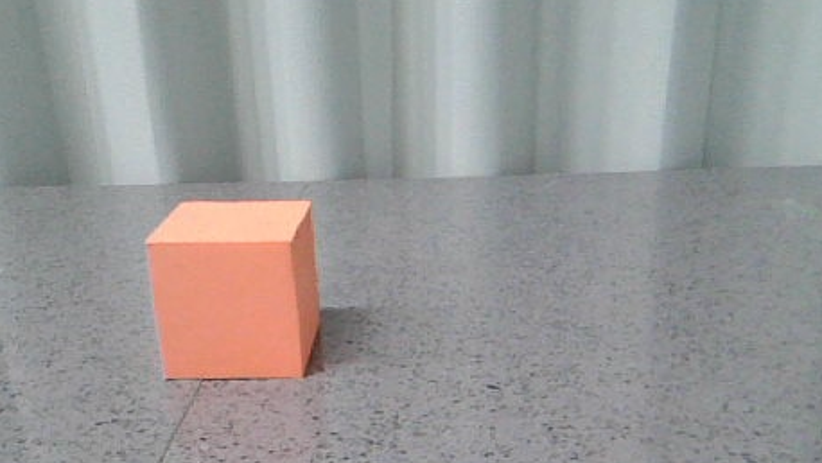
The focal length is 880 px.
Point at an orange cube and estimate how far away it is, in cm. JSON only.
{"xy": [234, 288], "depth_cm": 36.5}
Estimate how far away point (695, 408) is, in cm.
34.3
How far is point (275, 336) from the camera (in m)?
0.374
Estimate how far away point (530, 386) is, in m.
0.363
